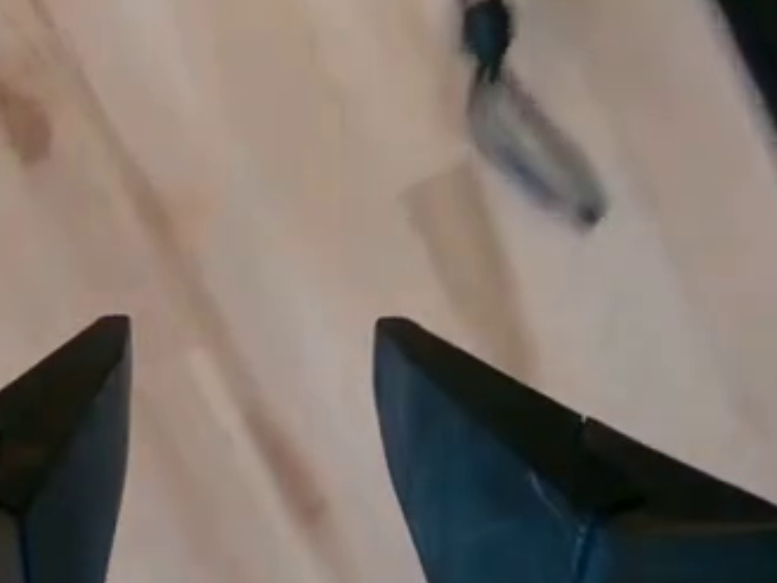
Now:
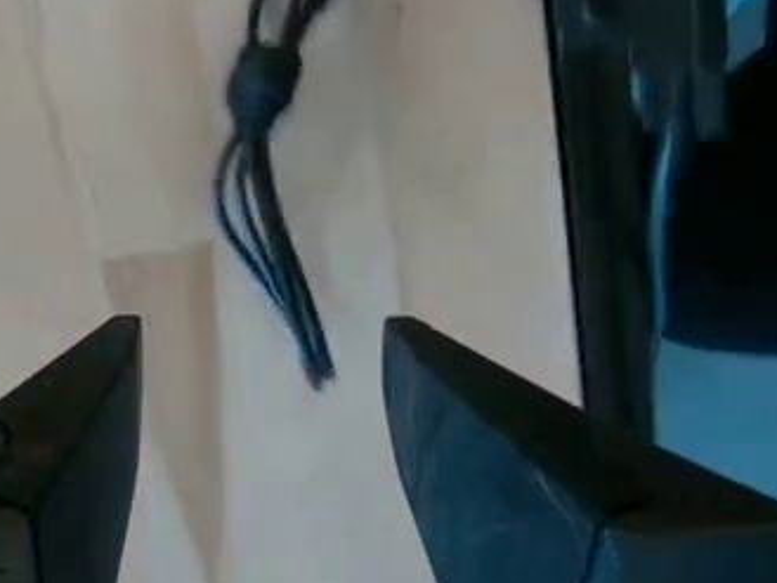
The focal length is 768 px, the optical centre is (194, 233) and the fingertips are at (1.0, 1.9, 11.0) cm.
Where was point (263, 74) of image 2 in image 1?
[487, 16]
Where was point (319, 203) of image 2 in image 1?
[547, 107]
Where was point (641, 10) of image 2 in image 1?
out of view
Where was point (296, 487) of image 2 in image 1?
[589, 319]
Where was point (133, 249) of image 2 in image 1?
[416, 179]
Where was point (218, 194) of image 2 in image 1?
[470, 119]
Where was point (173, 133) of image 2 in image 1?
[421, 95]
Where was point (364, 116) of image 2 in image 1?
[566, 40]
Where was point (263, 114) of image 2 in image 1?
[498, 46]
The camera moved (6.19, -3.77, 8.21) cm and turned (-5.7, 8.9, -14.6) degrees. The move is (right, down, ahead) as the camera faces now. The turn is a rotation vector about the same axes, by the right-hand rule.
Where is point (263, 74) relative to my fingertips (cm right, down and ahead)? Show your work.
Same point in image 1: (487, 16)
Lens distortion: small
With the camera's turn undone = (487, 16) rotated by (5.7, -8.9, 14.6) degrees = (417, 10)
Parallax in x = 417 − 263 = 154 px
Pixels from centre = 417 − 194 = 223 px
Depth = (focal length × move right − pixels from centre × move ahead) ÷ parallax = (768 × 6.19 − 223 × 8.21) ÷ 154 = (4753.92 − 1830.83) ÷ 154 = 2923.09 ÷ 154 = 19.0 cm
Right of the camera = (x − centre x) × depth ÷ focal length = (263 − 194) × 19.0 ÷ 768 = 1.7 cm
Down from the camera = (y − centre y) × depth ÷ focal length = (74 − 233) × 19.0 ÷ 768 = -3.9 cm
Offset = (right, down, depth) − fingertips = (1.7, -3.9, 19.0) − (1.0, 1.9, 11.0) = (0.7, -5.8, 8.0) cm
Between the fingers? no
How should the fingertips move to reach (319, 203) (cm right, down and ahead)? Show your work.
Same point in image 1: (547, 107)
Lens distortion: small
With the camera's turn undone = (547, 107) rotated by (5.7, -8.9, 14.6) degrees = (445, 113)
Parallax in x = 445 − 319 = 126 px
Pixels from centre = 445 − 194 = 251 px
Depth = (focal length × move right − pixels from centre × move ahead) ÷ parallax = (768 × 6.19 − 251 × 8.21) ÷ 126 = (4753.92 − 2060.71) ÷ 126 = 2693.21 ÷ 126 = 21.4 cm
Right of the camera = (x − centre x) × depth ÷ focal length = (319 − 194) × 21.4 ÷ 768 = 3.5 cm
Down from the camera = (y − centre y) × depth ÷ focal length = (203 − 233) × 21.4 ÷ 768 = -0.8 cm
Offset = (right, down, depth) − fingertips = (3.5, -0.8, 21.4) − (1.0, 1.9, 11.0) = (2.5, -2.7, 10.4) cm
Between the fingers? no
